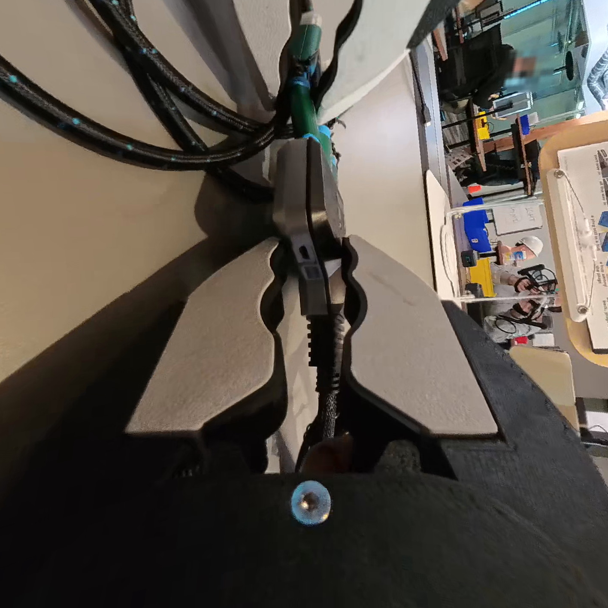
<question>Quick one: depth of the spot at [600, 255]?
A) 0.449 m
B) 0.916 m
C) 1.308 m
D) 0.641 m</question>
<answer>A)</answer>
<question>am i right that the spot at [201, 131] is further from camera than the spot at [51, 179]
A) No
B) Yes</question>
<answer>B)</answer>
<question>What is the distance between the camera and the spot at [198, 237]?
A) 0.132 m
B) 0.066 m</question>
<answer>A)</answer>
